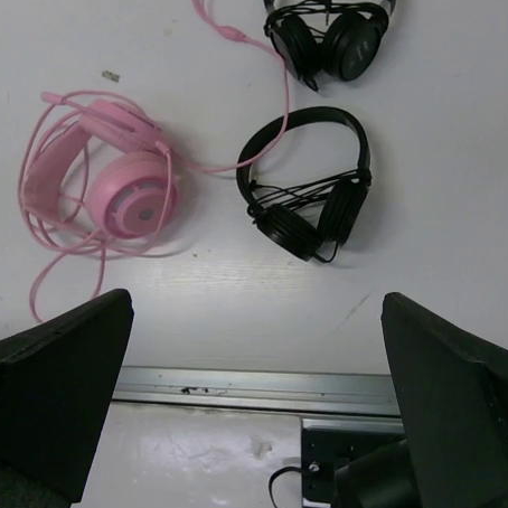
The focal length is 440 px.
Name the horizontal direction in the image that the earcup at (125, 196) should be moved to align with the gripper.

Right

Is the claw right of the headphones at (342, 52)?

No

Given the headphones, is the earcup down or up from it in the picture?

Down

